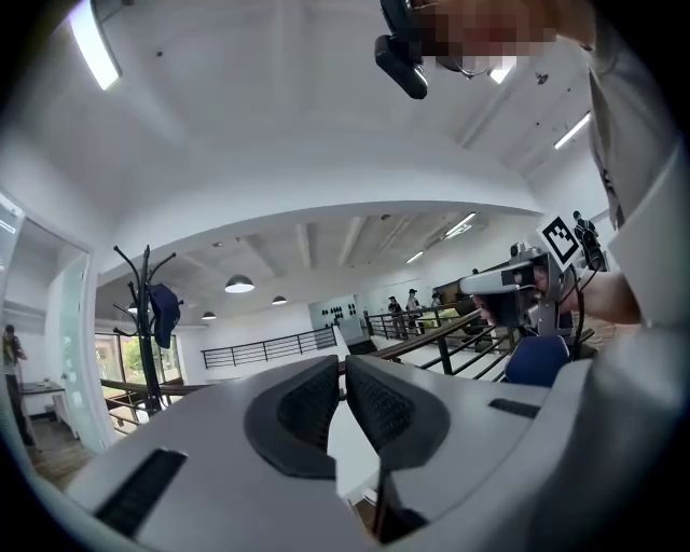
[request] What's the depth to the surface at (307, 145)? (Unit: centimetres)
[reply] I'd say 137.3 centimetres.
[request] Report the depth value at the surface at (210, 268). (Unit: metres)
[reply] 3.738 metres.
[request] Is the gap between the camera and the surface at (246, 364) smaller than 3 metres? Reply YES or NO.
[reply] NO
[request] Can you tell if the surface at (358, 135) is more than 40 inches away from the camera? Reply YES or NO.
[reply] YES
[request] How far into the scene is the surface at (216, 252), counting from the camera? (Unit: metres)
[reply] Roughly 3.411 metres from the viewpoint.
